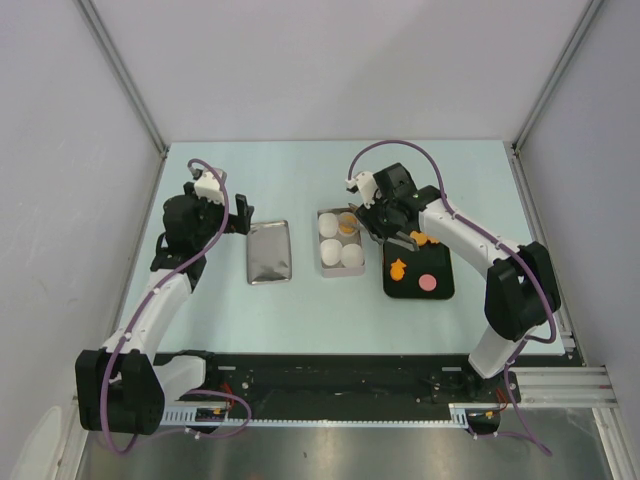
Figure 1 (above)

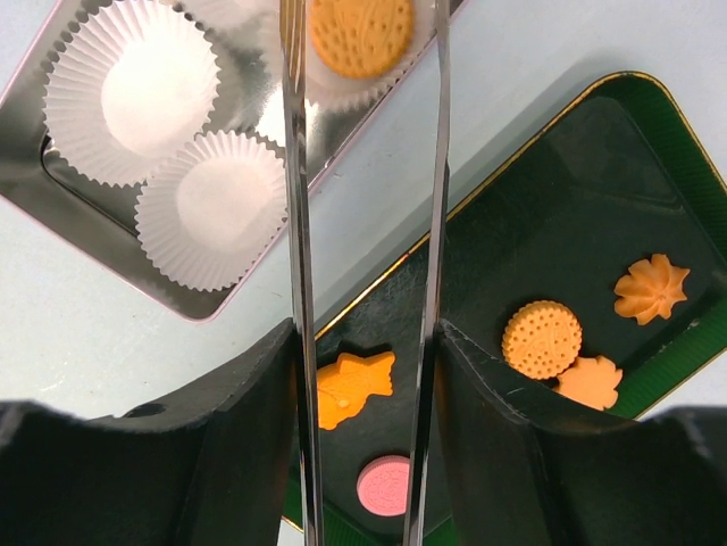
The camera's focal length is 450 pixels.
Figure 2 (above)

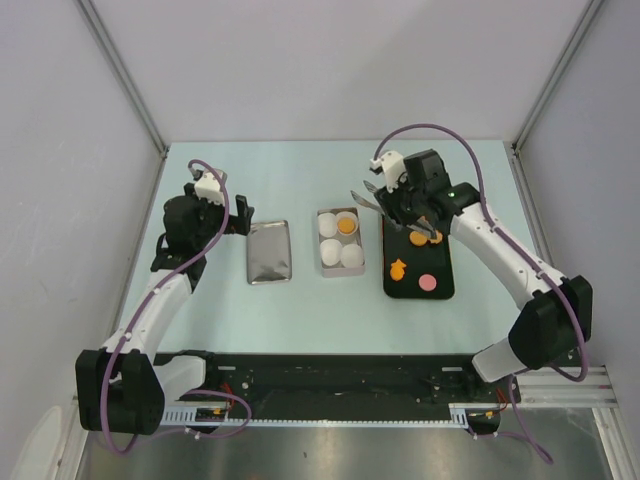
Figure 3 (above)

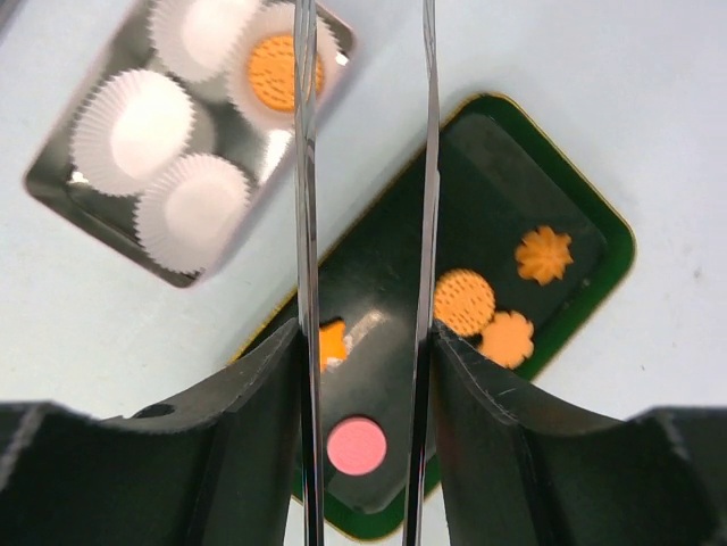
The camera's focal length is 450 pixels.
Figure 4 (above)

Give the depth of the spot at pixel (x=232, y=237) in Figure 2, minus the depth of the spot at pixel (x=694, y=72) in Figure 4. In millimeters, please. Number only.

-113

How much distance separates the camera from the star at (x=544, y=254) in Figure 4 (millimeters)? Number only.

330

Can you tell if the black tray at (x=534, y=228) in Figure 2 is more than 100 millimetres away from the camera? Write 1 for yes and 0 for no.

1

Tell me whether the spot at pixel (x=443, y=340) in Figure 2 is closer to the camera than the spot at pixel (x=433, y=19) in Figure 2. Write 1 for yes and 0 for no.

1

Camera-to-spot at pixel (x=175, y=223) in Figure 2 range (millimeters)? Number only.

223

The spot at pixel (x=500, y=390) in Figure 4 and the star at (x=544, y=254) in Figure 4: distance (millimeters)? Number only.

269

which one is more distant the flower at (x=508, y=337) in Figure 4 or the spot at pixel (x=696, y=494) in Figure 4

flower at (x=508, y=337) in Figure 4

